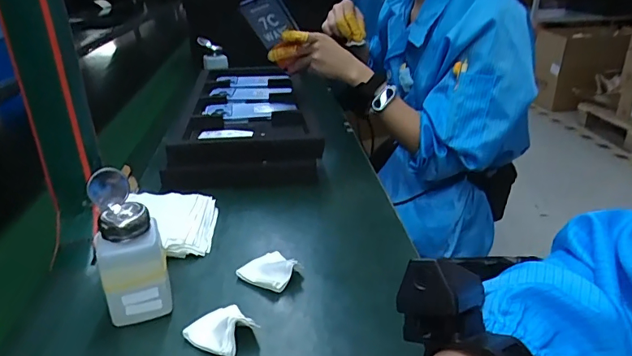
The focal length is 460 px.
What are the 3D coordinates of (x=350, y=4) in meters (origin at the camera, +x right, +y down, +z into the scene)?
(0.061, -0.305, 0.802)

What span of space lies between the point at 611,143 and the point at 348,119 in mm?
1801

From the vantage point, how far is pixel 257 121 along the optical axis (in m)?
0.75

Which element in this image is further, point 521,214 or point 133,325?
point 521,214

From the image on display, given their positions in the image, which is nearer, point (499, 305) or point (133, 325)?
point (499, 305)

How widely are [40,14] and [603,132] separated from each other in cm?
236.9

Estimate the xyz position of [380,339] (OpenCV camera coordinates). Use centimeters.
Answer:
(5.3, 13.1, 37.2)

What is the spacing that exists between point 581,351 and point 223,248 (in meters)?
0.35

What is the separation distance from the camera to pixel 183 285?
449 mm

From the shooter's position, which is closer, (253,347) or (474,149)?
(253,347)

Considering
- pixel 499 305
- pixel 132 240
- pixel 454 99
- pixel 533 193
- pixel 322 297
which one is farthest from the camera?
pixel 533 193

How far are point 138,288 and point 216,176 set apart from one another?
0.863ft

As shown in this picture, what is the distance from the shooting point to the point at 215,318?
0.40m

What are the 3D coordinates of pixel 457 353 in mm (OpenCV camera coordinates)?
(75, 93, 241)

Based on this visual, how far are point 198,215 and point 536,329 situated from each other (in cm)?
37.9

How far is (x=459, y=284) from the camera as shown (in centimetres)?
26.0

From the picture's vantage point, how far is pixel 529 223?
1.80 meters

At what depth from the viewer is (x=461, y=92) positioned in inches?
27.82

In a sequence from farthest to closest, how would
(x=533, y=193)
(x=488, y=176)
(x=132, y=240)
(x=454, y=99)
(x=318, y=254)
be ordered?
(x=533, y=193)
(x=488, y=176)
(x=454, y=99)
(x=318, y=254)
(x=132, y=240)

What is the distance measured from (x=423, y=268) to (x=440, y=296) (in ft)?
0.05

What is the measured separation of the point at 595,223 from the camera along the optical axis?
333mm

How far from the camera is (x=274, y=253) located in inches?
19.16

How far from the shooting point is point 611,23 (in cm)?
232.9
